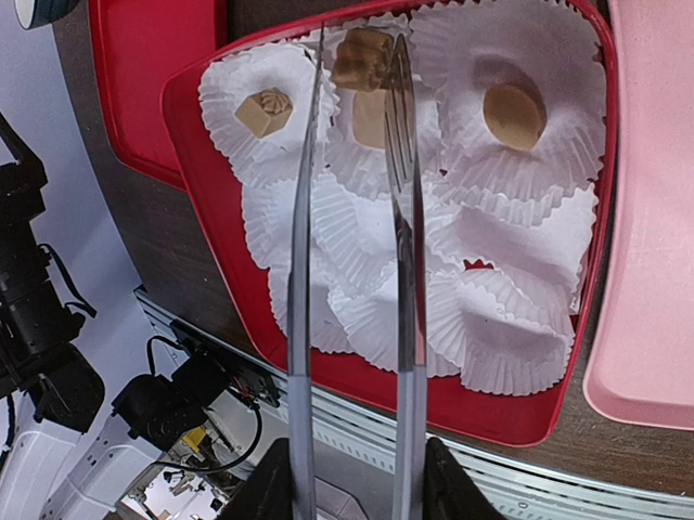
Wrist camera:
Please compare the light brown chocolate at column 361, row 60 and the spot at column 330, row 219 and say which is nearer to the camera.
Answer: The light brown chocolate at column 361, row 60.
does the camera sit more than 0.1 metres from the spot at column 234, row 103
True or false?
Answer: True.
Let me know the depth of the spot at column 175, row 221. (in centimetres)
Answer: Roughly 33.0 centimetres.
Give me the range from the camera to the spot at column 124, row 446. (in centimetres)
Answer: Roughly 31.2 centimetres.
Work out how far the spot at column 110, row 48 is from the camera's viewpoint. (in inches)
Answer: Roughly 9.5 inches.
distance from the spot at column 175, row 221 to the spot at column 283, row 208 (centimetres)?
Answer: Roughly 18.5 centimetres.
